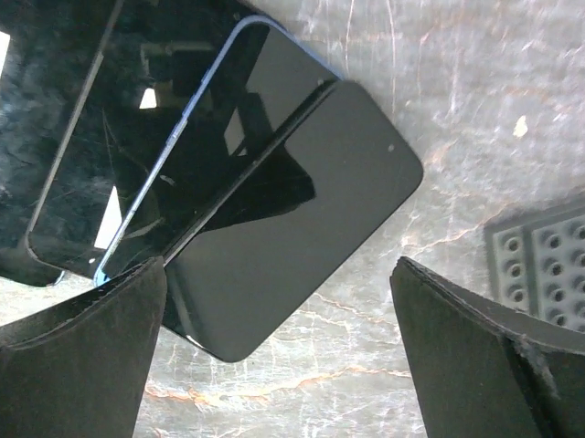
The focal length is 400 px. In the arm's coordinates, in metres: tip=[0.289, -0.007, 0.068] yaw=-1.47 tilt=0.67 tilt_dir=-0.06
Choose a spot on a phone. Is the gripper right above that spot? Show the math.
Phone: at (8, 86)
Where the gripper would land: (268, 234)
Gap right in the image ≈ -0.112 m
Gap up in the image ≈ 0.069 m
Image right, in the arm's axes = (cos(yaw), sin(yaw)) = (cos(-1.47), sin(-1.47)) = (0.101, -0.995)
Image up, in the arm's axes = (-sin(yaw), cos(yaw)) = (0.995, 0.101)
Move = gap right × image right + gap up × image up = -0.112 × (0.101, -0.995) + 0.069 × (0.995, 0.101) = (0.057, 0.118) m
Goal = tip + move = (0.289, -0.007) + (0.057, 0.118) = (0.346, 0.111) m
Length of the move = √(0.057² + 0.118²) = 0.131 m
Lined up (within 0.02 m)? 0.131 ≥ 0.02, so no
